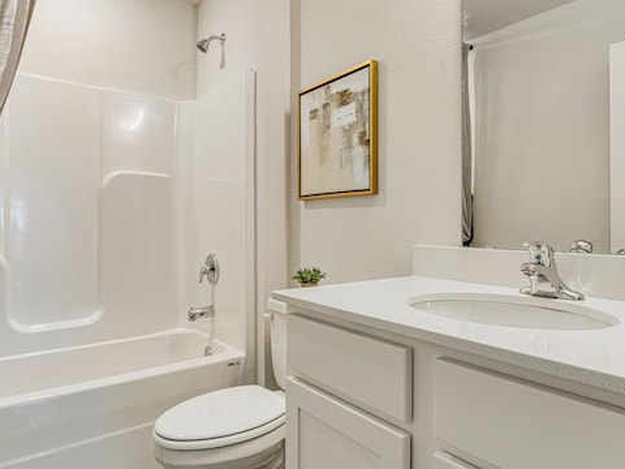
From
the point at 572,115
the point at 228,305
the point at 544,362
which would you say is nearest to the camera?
the point at 544,362

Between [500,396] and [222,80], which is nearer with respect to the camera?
[500,396]

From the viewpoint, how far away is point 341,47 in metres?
1.67

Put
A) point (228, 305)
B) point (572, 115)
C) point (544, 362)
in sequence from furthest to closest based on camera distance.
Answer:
point (228, 305)
point (572, 115)
point (544, 362)

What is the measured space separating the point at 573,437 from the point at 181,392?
5.00ft

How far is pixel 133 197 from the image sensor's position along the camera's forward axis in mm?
2421

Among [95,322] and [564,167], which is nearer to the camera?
[564,167]

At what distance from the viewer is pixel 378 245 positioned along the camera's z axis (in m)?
1.52

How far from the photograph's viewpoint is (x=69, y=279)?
2245mm

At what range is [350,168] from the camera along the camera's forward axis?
1597 millimetres

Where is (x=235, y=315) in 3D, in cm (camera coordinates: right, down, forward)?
(-36, 38, 197)

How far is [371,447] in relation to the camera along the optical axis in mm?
779

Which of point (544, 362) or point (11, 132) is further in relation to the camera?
point (11, 132)

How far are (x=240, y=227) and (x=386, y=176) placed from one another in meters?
0.78

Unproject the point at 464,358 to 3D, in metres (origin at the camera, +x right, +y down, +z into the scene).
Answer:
(0.24, 0.20, 0.65)

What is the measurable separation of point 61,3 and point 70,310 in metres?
1.64

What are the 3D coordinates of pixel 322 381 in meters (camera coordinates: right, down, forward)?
(0.02, 0.32, 0.91)

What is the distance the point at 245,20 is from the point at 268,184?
883 millimetres

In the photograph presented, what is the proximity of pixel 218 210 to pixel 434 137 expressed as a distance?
124 centimetres

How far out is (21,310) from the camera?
2128 mm

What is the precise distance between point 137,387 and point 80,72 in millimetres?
1746

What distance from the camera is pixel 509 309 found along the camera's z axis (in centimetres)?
99

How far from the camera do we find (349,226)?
64.8 inches
